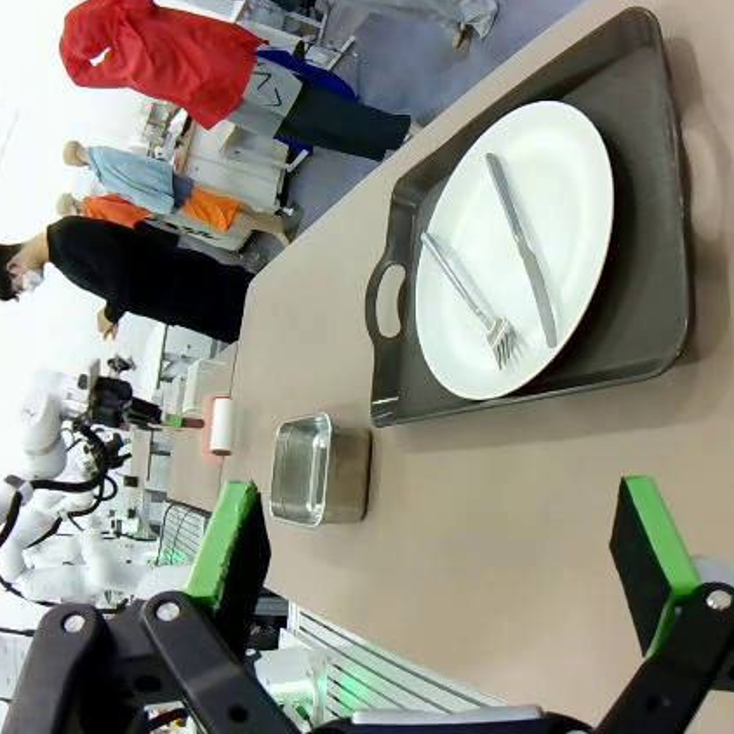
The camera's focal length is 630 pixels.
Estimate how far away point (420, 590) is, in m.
0.549
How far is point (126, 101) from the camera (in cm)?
472.3
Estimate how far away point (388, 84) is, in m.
3.336
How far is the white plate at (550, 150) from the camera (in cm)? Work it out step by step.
Real size ≈ 25.6 cm
Edge pixels: (465, 397), (563, 103)
Apparent size = sqrt((563 - 465)^2 + (397 - 103)^2) = 310 px
Depth = focal length * real size / apparent size = 630 * 25.6 / 310 = 52.0 cm
